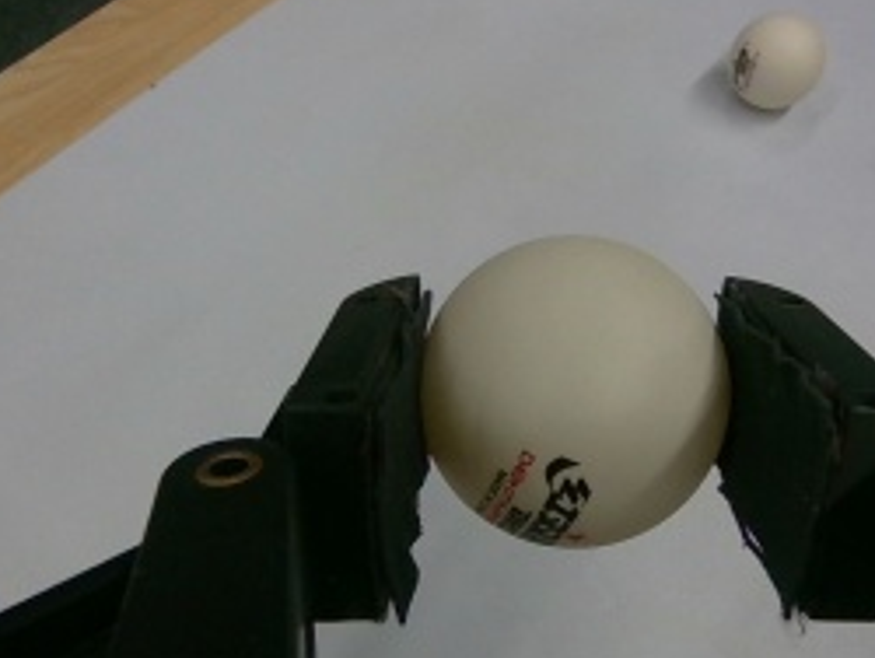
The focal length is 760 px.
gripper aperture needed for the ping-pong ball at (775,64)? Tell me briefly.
Looks like 0.039m.
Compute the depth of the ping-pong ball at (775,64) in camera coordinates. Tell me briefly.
The ping-pong ball at (775,64) sits about 0.315m away.
